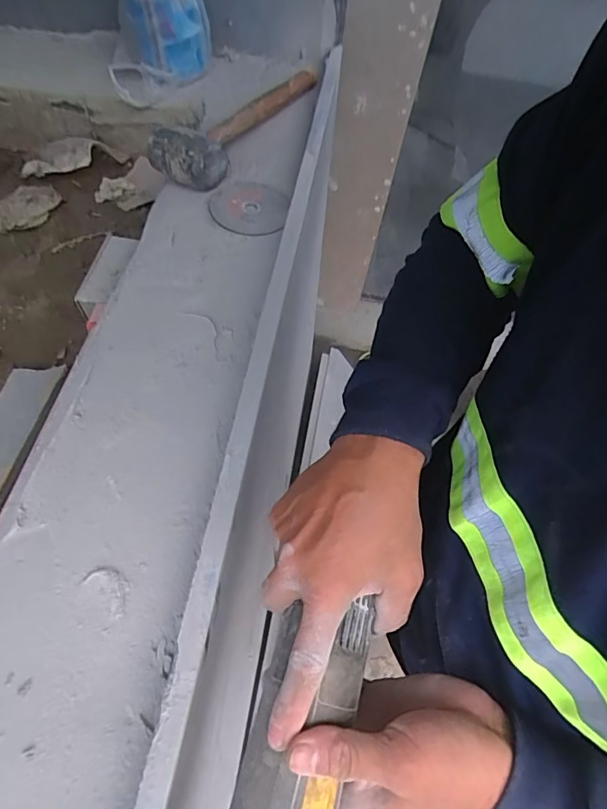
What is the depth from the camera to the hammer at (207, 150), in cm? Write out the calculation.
Opposite edges: (147, 151), (316, 82)
Physical size parallel to the image plane ≈ 26.2 cm
Apparent size = √((316 - 147)² + (151 - 82)²) = 183 px
Focal length ≈ 470 px
Distance = focal length · physical size / apparent size = 470 · 26.2 / 183 = 67.3 cm
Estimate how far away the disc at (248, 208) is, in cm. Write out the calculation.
Opposite edges: (208, 206), (289, 206)
Physical size parallel to the image plane ≈ 10.4 cm
Apparent size = 289 - 208 = 81 px
Distance = focal length · physical size / apparent size = 470 · 10.4 / 81 = 60.3 cm
